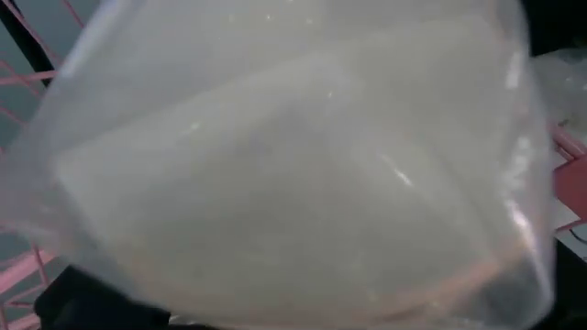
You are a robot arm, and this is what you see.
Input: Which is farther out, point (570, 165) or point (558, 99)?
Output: Point (558, 99).
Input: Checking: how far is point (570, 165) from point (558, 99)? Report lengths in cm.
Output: About 17.5 cm.
